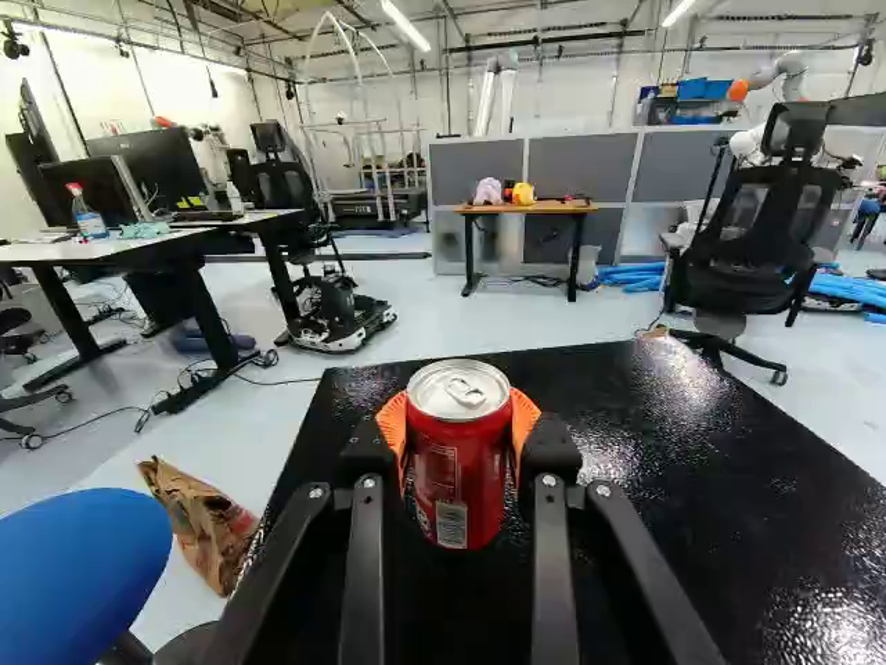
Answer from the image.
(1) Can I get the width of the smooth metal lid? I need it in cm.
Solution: 5 cm
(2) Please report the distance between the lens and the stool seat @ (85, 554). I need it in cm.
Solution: 41 cm
